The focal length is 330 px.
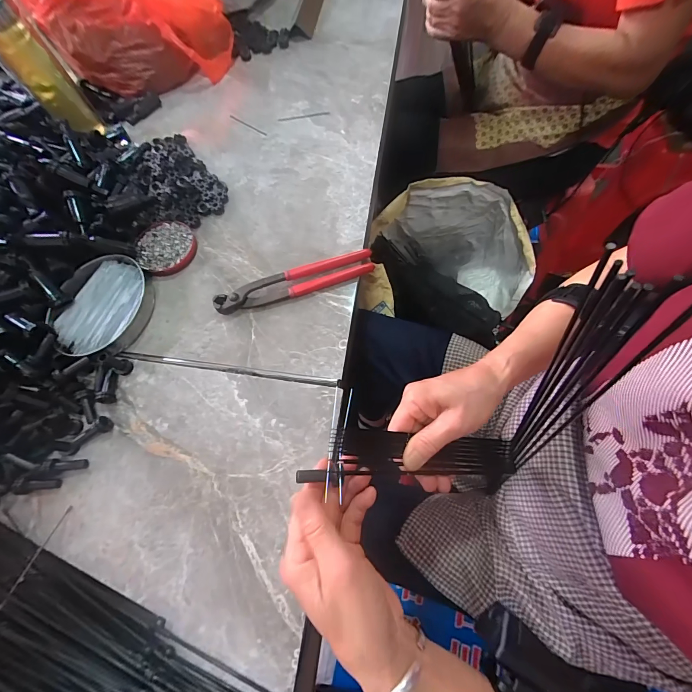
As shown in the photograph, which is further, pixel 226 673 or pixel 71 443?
pixel 71 443

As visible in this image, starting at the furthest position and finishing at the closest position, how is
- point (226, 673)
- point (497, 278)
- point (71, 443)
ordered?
1. point (497, 278)
2. point (71, 443)
3. point (226, 673)

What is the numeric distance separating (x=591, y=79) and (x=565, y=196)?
313 millimetres

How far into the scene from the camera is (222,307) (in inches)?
15.61

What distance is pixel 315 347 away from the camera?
1.274 ft

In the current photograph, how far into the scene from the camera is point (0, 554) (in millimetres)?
302

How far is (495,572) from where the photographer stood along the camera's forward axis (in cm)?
39.8

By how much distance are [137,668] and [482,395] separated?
1.193 ft

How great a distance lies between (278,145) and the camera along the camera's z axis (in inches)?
20.37

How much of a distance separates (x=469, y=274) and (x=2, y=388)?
0.810m

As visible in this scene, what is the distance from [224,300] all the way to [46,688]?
14.23 inches

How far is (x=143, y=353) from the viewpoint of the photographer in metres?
0.399

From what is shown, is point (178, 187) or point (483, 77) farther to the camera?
point (483, 77)

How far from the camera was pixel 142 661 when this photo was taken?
27.0 cm

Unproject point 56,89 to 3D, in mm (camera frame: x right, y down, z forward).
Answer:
(-407, -361, 464)

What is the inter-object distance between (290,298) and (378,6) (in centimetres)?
65.7

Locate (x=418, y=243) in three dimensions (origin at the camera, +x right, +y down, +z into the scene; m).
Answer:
(0.176, -0.251, 0.805)

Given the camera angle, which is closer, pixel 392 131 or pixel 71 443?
pixel 71 443

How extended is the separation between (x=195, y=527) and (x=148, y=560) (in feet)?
0.164

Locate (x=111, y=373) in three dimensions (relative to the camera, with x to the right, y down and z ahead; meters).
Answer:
(-0.274, 0.032, 0.385)

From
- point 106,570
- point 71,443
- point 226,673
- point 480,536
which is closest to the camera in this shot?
point 226,673

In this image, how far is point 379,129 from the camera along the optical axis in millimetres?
514

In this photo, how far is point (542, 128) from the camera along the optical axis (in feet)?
2.162
